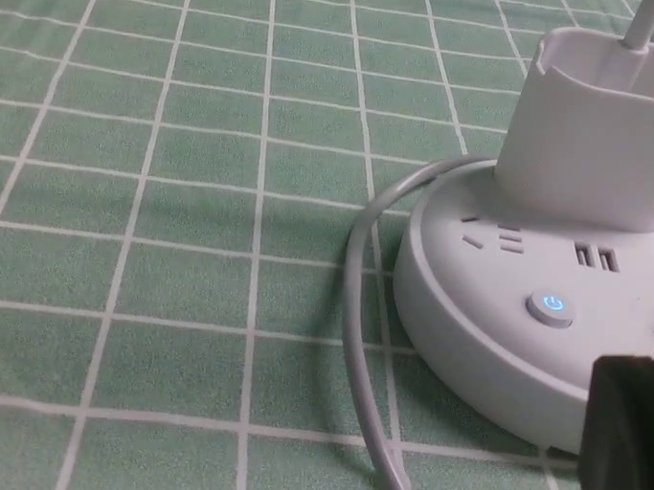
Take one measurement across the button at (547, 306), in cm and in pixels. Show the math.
Actual size ≈ 1.5 cm
Opposite edges: (529, 297), (573, 319)
Size in pixels = √((573 - 529)² + (319 - 297)²) = 49 px
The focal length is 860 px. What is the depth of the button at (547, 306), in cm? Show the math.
Depth = focal length · actual size / size in pixels = 860 · 1.5 / 49 = 26.3 cm
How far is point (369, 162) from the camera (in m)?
0.394
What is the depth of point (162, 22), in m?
0.468
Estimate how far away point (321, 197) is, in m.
0.366
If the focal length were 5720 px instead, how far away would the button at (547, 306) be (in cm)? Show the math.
Depth = focal length · actual size / size in pixels = 5720 · 1.5 / 49 = 175.1 cm
